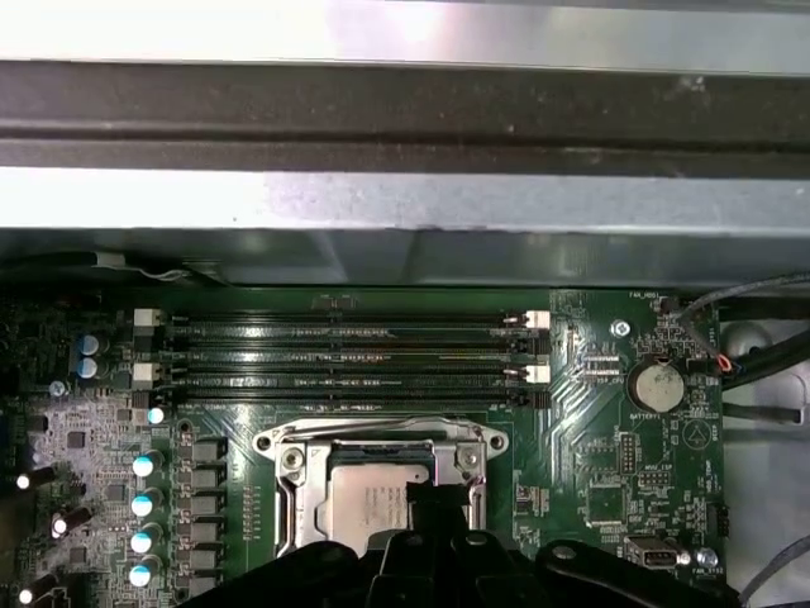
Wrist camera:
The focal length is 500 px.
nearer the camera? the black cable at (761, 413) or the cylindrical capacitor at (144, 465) The cylindrical capacitor
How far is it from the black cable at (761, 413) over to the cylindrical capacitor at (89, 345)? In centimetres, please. Roughly 28.8 cm
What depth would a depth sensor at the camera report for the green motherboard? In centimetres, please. Roughly 19.1 cm
